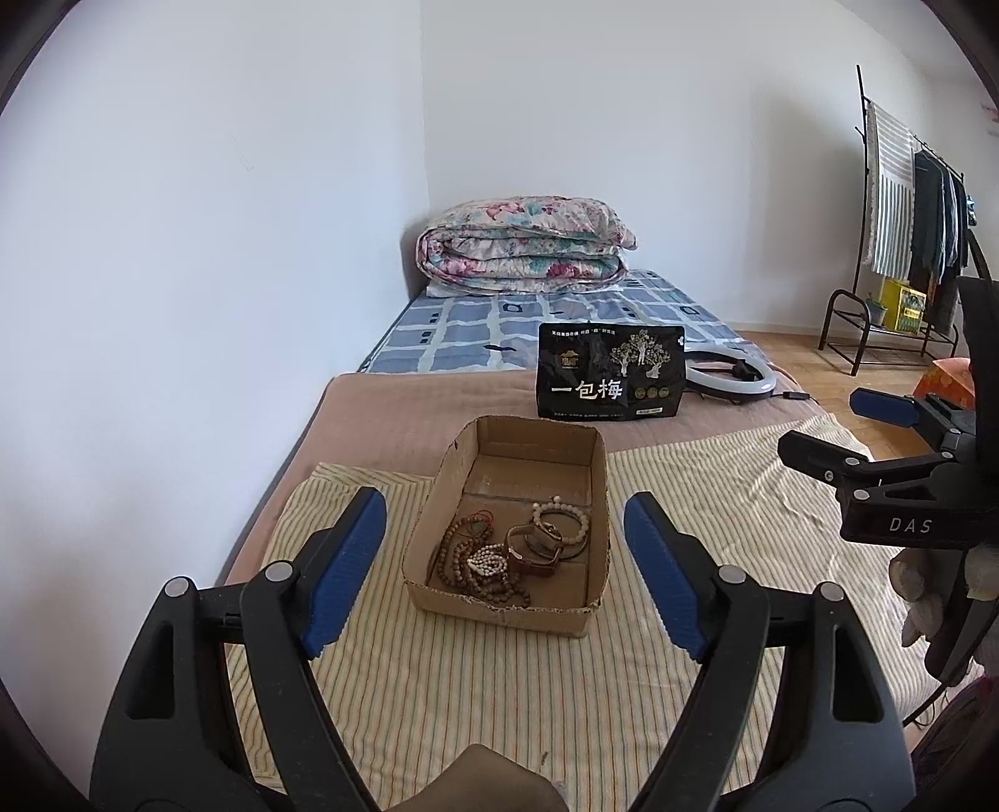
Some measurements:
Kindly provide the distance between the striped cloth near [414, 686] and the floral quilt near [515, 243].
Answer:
About 121.3cm.
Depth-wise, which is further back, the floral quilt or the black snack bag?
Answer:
The floral quilt.
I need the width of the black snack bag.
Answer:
About 14.6cm.
